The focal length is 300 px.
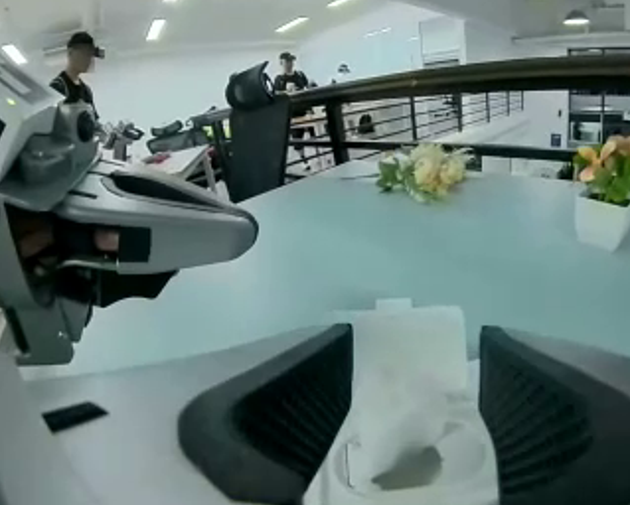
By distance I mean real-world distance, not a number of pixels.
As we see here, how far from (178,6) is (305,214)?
5.244 metres

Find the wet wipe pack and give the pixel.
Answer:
(390, 486)

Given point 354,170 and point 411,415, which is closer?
point 411,415

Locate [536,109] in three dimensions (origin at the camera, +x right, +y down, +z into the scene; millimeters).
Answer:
(4655, -3025, 4678)

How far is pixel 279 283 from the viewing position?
393 millimetres

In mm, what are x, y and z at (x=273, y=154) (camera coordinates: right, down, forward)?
(-172, -368, 1148)

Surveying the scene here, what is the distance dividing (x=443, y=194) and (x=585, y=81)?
40.6 centimetres

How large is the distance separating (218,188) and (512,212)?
8.435ft

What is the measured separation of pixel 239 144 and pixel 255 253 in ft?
3.245

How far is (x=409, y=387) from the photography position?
6.38 inches

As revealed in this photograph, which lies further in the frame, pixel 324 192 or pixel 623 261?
pixel 324 192

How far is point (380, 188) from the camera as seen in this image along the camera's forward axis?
621mm

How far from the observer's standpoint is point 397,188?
23.12 inches

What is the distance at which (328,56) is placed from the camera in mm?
4869

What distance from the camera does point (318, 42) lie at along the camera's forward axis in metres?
4.840

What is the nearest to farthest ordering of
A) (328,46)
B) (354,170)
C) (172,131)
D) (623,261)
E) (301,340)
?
(301,340) → (623,261) → (354,170) → (172,131) → (328,46)

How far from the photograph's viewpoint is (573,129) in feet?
14.335

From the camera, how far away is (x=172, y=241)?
154mm
